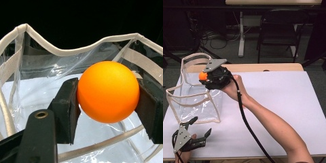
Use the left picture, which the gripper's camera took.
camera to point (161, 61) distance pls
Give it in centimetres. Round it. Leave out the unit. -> 28
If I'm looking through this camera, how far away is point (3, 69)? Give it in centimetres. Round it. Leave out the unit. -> 19
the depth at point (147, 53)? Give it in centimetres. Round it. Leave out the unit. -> 29
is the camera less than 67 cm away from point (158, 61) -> yes
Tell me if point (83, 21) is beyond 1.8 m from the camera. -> no
